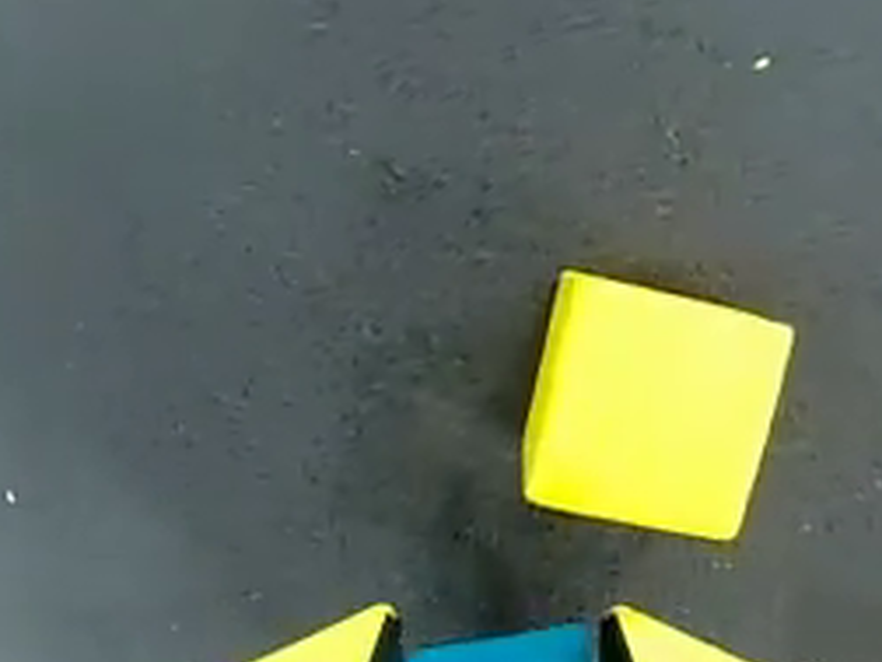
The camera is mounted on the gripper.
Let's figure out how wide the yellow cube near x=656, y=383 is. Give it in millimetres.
31 millimetres.
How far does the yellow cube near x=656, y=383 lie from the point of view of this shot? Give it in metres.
0.092 metres.
